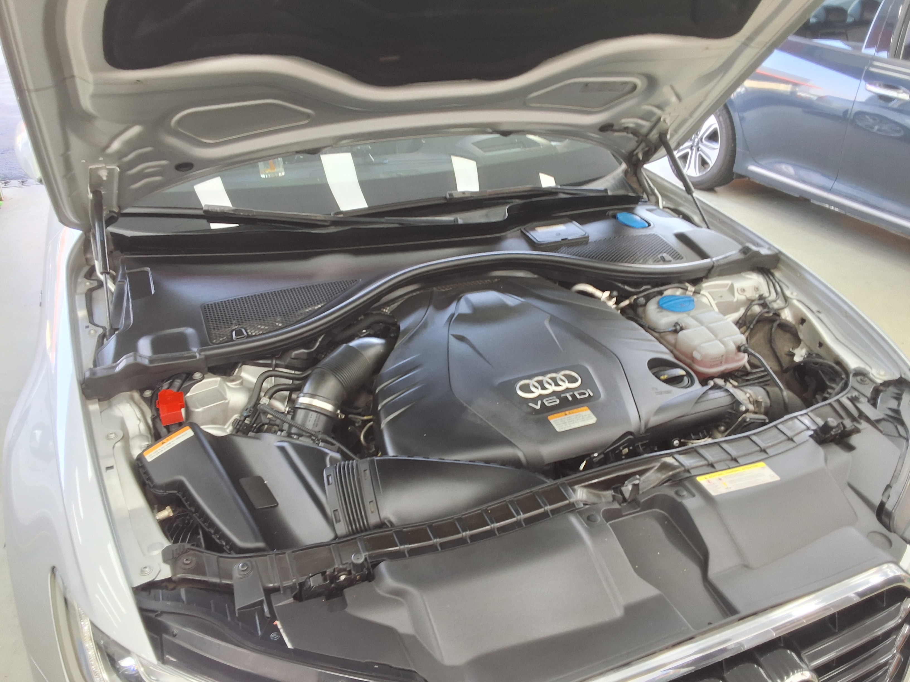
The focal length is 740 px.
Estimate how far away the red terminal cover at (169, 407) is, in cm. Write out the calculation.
Edges: (168, 389), (168, 425)
Real size ~ 6.1 cm
Size in the image = 425 - 389 = 36 px
Depth = focal length * real size / size in the image = 740 * 6.1 / 36 = 125.4 cm
